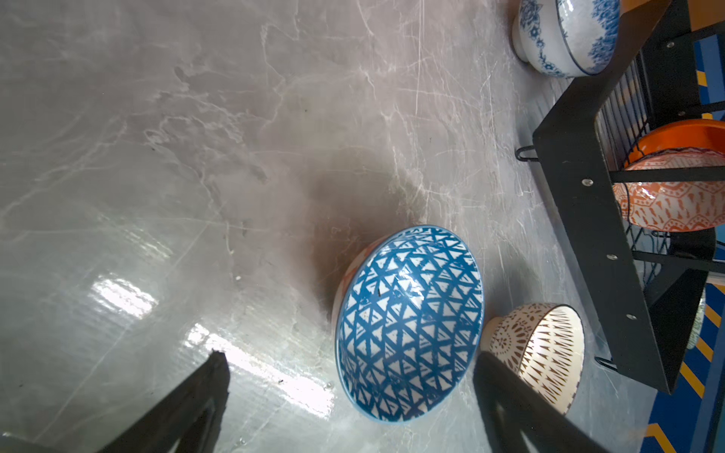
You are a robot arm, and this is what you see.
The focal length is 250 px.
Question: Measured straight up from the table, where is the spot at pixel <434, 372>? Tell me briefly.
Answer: The spot at pixel <434, 372> is 4.5 cm above the table.

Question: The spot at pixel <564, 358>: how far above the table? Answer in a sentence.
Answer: Relative to the table, the height of the spot at pixel <564, 358> is 4.8 cm.

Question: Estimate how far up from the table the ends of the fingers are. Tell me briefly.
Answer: The tool tip's height over the table is 9.7 cm.

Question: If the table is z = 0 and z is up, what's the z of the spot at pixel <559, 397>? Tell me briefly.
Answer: The spot at pixel <559, 397> is 5.2 cm above the table.

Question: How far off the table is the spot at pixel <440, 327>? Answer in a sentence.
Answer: Relative to the table, the height of the spot at pixel <440, 327> is 3.3 cm.

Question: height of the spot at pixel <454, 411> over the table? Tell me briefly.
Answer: The spot at pixel <454, 411> is 0.0 cm above the table.

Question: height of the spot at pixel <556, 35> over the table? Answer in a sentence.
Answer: Measured up from the table, the spot at pixel <556, 35> is at 5.2 cm.

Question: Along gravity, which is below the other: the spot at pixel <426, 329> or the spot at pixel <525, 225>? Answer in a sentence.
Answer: Of the spot at pixel <426, 329> and the spot at pixel <525, 225>, the spot at pixel <525, 225> is lower.

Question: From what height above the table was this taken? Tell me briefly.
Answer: The lens's height over the table is 17.8 cm.

